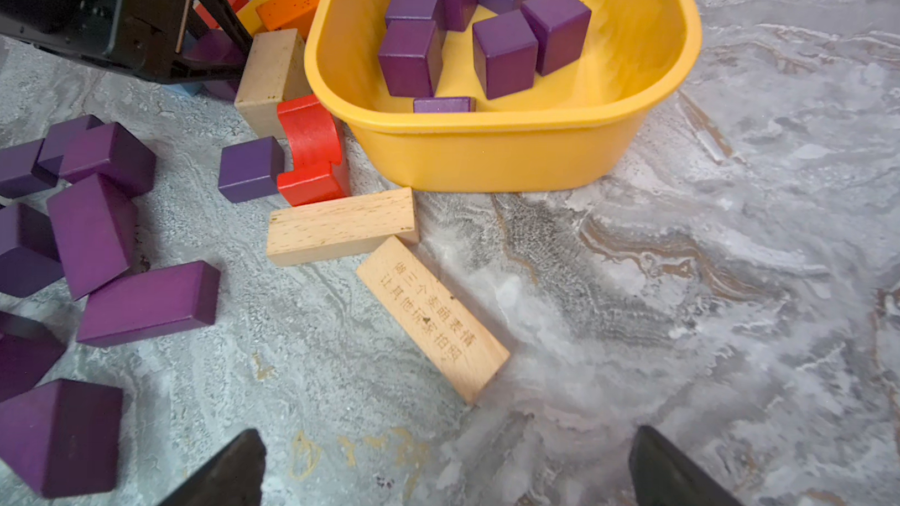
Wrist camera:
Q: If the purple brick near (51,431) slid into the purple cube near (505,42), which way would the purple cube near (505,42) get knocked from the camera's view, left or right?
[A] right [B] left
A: A
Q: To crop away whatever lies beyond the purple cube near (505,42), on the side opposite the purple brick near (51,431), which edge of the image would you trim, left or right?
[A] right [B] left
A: A
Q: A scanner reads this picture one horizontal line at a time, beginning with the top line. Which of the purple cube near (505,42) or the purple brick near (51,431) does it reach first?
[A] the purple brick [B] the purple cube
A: B
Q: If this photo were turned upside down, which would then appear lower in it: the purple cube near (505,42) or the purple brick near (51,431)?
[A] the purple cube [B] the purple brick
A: A
